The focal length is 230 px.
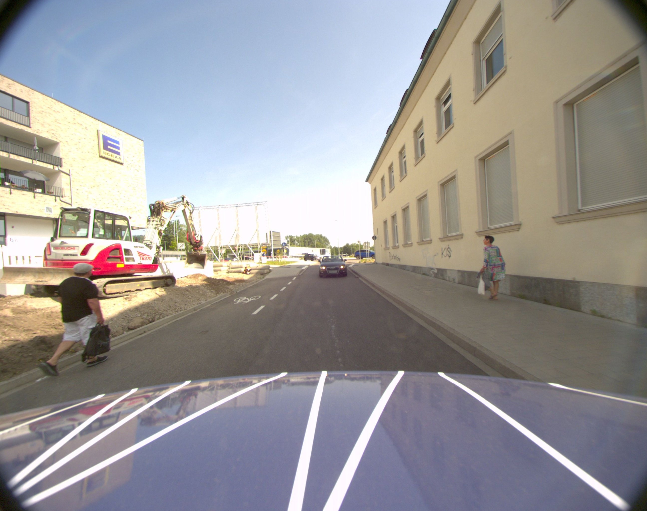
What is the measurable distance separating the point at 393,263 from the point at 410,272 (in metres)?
3.66

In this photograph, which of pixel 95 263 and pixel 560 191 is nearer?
pixel 560 191

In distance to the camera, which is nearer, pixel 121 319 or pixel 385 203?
pixel 121 319

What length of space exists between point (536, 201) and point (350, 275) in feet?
37.3

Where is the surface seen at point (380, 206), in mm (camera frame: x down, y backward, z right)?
(-4457, -19720, 4813)

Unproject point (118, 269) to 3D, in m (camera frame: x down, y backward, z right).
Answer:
(0.32, -6.27, -5.69)

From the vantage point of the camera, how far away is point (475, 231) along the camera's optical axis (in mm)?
7248

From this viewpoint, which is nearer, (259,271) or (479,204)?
(479,204)

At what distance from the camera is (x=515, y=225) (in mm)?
5682

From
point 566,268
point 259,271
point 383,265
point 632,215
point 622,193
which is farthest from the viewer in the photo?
point 383,265

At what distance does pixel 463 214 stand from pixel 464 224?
13.1 inches

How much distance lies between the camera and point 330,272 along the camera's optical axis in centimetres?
1372

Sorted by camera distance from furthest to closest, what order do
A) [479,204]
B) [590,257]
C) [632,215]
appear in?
1. [479,204]
2. [590,257]
3. [632,215]

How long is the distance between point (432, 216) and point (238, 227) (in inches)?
569

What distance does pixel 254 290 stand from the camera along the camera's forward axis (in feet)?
39.0

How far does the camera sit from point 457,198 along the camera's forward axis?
811cm

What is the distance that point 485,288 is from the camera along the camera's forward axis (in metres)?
5.40

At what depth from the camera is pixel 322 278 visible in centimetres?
1431

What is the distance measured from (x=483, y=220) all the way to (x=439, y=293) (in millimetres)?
2610

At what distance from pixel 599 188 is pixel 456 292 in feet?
13.7

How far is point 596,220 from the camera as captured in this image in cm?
391

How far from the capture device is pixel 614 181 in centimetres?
385

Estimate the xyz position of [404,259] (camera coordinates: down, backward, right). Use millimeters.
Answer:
(82, -14047, 4965)
